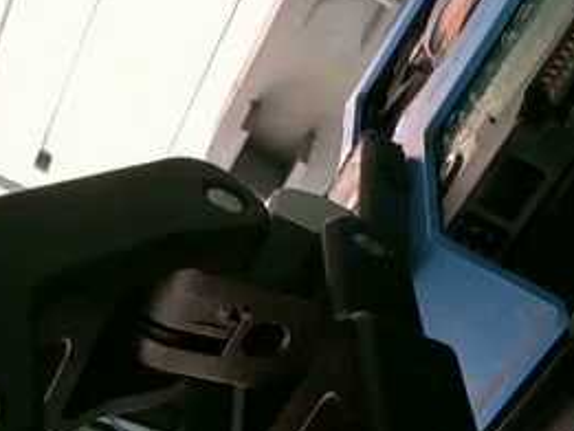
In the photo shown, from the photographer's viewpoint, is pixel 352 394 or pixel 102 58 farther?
pixel 102 58

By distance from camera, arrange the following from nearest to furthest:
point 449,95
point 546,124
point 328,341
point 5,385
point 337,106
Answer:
1. point 5,385
2. point 328,341
3. point 546,124
4. point 449,95
5. point 337,106

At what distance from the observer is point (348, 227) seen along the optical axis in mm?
116

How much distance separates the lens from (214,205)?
0.109 m

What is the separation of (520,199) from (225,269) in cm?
4.5

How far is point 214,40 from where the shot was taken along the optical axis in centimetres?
47.0

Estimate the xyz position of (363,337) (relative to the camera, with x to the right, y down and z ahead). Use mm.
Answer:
(8, 13, 92)

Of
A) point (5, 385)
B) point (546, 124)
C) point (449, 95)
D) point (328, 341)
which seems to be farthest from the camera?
point (449, 95)

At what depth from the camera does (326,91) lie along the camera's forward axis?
0.465 meters

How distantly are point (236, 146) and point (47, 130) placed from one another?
0.367 ft

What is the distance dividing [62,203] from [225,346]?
0.027 m

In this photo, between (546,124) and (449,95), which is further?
(449,95)

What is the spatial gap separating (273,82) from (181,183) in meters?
0.365

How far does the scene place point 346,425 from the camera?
0.287 feet

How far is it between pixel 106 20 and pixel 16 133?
0.085 m

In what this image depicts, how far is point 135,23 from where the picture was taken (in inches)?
18.55

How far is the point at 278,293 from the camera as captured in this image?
11.0 centimetres

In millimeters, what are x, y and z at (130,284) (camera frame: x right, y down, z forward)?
(-17, 8, 100)

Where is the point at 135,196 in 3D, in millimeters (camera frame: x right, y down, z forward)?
(-17, -2, 105)

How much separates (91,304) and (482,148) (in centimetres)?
6.4

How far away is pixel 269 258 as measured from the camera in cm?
11.4

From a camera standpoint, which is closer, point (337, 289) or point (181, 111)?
point (337, 289)

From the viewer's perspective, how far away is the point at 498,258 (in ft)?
0.417
